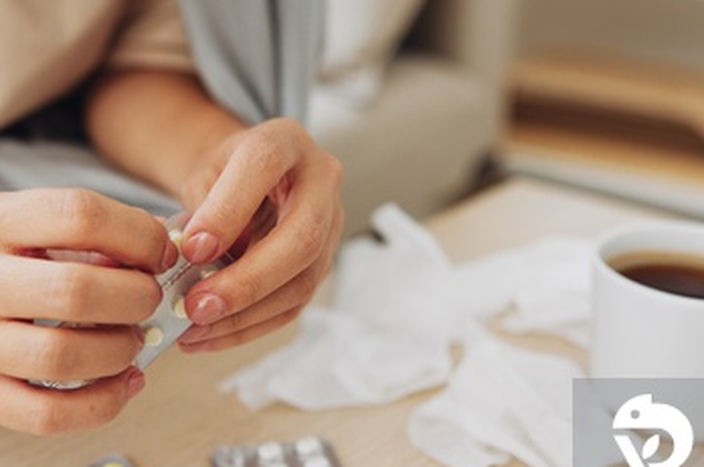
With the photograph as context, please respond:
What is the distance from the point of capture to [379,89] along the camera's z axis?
147 centimetres

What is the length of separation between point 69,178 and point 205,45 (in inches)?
5.5

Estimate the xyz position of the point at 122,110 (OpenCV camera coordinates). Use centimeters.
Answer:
(-17, -9, 75)

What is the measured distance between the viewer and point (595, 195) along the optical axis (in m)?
2.04

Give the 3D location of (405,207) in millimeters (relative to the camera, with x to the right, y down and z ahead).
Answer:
(75, -38, 1488)

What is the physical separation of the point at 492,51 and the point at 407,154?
0.29 m

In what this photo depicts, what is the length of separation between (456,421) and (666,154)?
158 centimetres

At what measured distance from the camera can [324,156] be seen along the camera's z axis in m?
0.52

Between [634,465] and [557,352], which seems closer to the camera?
[634,465]

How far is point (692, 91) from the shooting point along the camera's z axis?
1.90 m

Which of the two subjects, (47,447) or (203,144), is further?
(203,144)

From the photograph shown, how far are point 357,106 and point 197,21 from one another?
0.69 meters

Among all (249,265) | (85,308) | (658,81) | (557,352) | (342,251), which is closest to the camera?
(85,308)

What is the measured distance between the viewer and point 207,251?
426mm

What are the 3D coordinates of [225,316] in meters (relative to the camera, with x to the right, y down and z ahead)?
(-0.06, 0.04, 0.45)

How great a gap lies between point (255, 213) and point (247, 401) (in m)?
0.10

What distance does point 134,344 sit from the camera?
407mm

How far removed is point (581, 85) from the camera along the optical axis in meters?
1.98

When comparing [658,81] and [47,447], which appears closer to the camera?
[47,447]

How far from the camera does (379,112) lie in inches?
56.0

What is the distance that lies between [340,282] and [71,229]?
0.32 m

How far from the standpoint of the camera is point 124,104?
75 cm

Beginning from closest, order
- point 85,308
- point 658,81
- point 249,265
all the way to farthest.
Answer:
point 85,308 < point 249,265 < point 658,81
